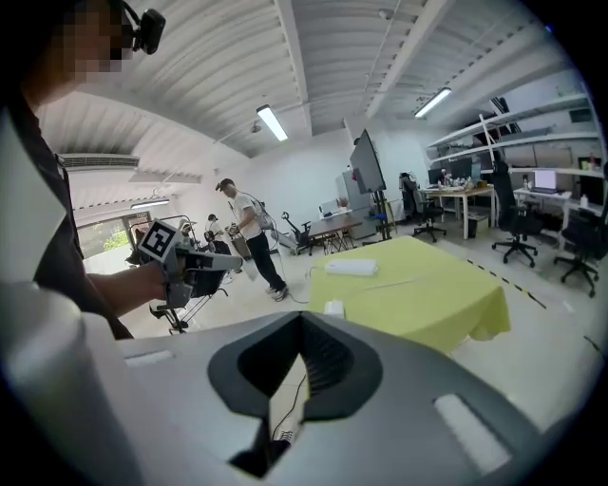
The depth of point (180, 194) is 376 centimetres.
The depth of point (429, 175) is 268 centimetres.
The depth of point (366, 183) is 196 centimetres.
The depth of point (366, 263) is 56 centimetres.
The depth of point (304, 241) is 320 centimetres.
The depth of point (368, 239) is 295 centimetres.
